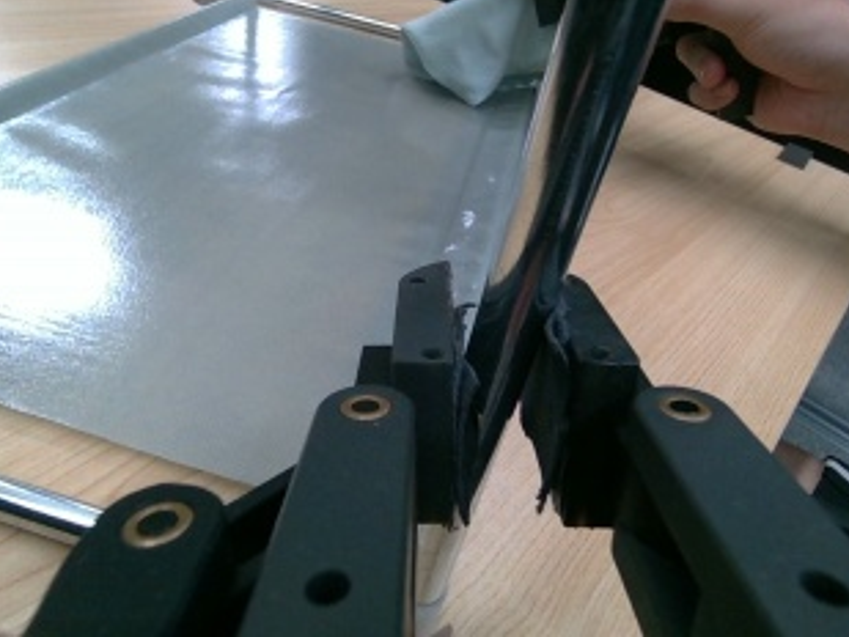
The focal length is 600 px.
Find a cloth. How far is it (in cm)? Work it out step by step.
Position in the image: (479, 42)
Opposite edges: (410, 71), (536, 23)
Size in pixels = √((536 − 410)² + (71 − 23)²) = 135 px
Actual size ≈ 9.4 cm
Distance from the camera = focal length × actual size / size in pixels = 600 × 9.4 / 135 = 41.8 cm
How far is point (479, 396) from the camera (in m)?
0.093
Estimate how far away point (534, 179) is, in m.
0.079
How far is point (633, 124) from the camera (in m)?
0.458
